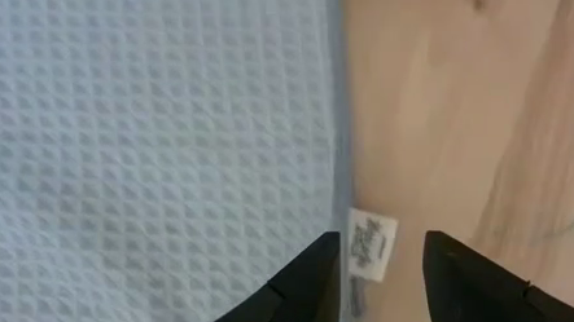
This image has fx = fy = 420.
<question>what depth is the spot at column 340, row 142 at</question>
<answer>Around 0.165 metres.</answer>
<question>What is the depth value of the spot at column 176, row 35?</question>
<answer>Around 0.180 metres.</answer>
<question>What is the distance between the camera and the spot at column 69, row 140?</question>
<answer>Around 0.181 metres.</answer>
<question>i need the depth for the spot at column 472, row 229</question>
<answer>Around 0.154 metres.</answer>
<question>Can you tell how far the spot at column 35, row 58 is from the camera?</question>
<answer>Around 0.187 metres.</answer>
<question>What's the camera depth reading for the spot at column 329, row 5?</question>
<answer>Around 0.172 metres.</answer>
<question>Work out how far the spot at column 23, row 0 is from the camera's viewpoint.</question>
<answer>Around 0.191 metres.</answer>
